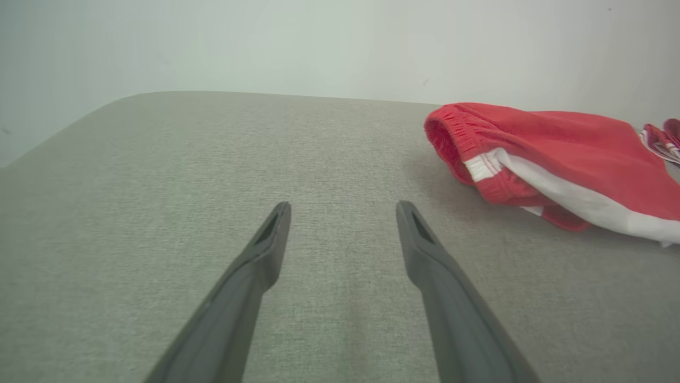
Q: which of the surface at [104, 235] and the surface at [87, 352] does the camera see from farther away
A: The surface at [104, 235].
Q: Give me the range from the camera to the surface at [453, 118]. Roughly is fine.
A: About 21cm.
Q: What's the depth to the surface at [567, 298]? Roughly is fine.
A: About 19cm.
